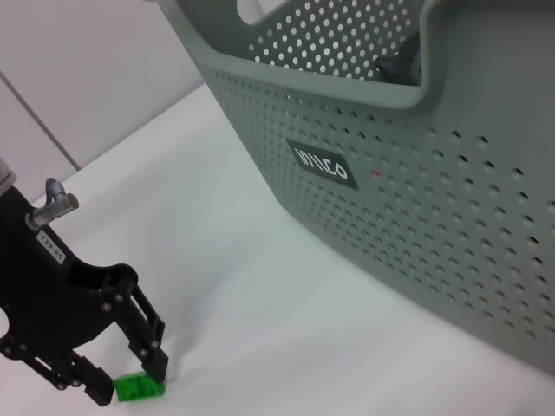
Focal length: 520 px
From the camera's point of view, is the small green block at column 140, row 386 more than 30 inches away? No.
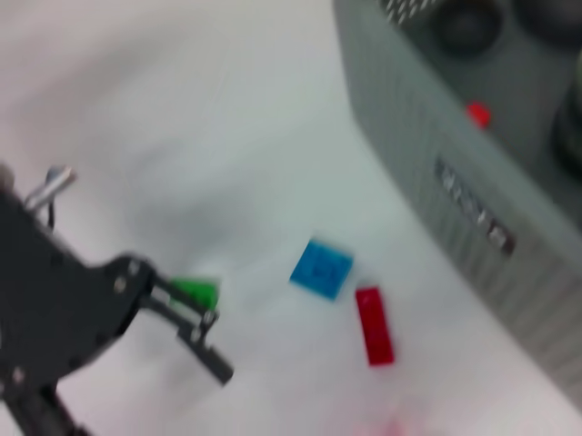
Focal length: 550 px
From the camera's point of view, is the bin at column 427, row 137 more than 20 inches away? No.
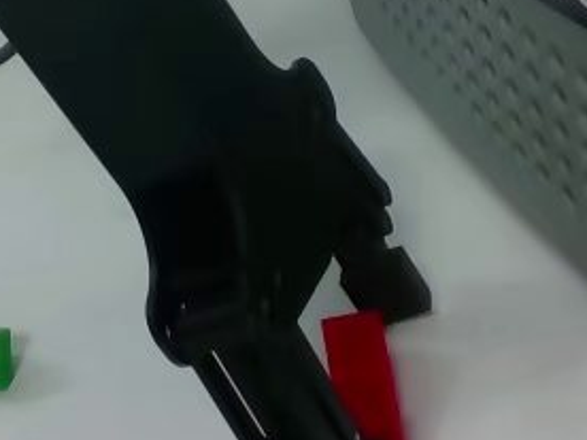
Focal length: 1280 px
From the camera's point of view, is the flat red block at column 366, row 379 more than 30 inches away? No.
